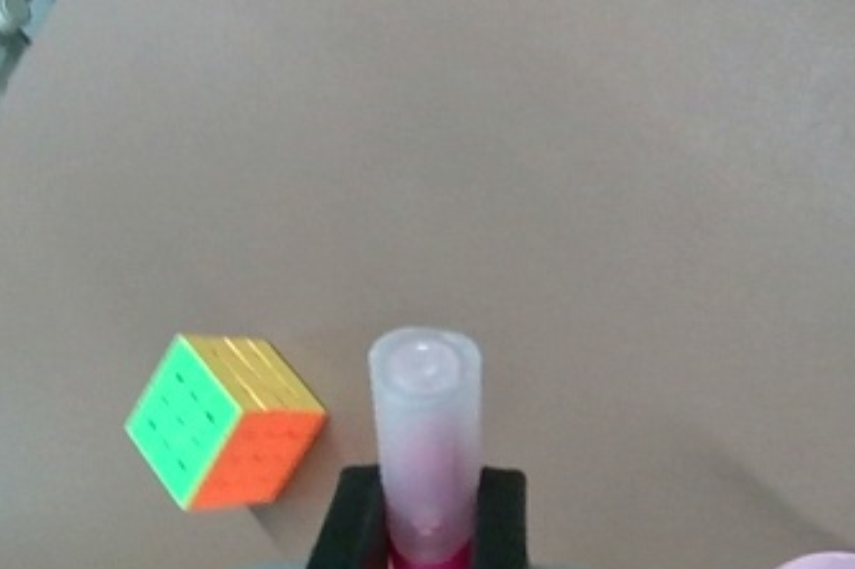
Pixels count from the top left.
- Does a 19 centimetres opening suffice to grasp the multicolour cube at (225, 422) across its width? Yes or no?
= Yes
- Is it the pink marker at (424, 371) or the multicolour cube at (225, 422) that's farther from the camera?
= multicolour cube
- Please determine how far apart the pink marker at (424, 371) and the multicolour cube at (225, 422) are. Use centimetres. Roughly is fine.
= 34
